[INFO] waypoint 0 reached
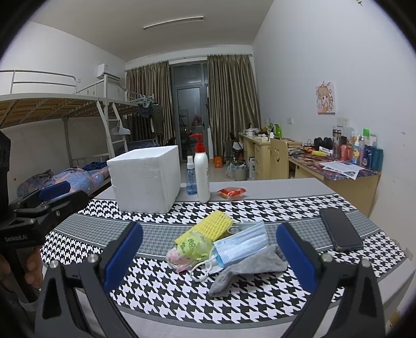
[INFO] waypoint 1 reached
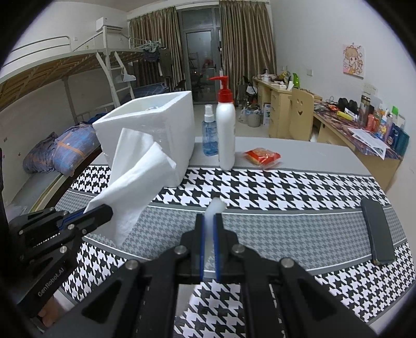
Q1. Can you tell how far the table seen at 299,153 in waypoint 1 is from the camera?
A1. 0.39 m

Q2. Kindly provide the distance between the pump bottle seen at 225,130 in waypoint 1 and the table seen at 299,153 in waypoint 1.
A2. 0.24 m

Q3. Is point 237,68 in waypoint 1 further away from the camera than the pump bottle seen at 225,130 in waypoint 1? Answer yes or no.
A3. yes

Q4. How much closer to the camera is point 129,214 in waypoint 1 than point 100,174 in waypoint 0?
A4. 1.45 m

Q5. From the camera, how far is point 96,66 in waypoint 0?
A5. 2.33 m

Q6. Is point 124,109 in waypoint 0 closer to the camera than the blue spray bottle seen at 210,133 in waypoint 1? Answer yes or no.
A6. no

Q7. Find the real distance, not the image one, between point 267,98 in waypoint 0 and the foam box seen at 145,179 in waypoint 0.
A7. 3.12 m

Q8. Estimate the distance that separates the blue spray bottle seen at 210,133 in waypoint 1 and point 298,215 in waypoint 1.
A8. 0.26 m

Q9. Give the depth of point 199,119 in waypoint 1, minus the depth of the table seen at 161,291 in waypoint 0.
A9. 2.59 m

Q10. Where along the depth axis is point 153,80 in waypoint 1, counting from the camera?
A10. 3.11 m

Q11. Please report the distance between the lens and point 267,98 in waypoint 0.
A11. 2.84 m

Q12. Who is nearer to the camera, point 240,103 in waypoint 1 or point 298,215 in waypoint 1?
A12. point 298,215 in waypoint 1

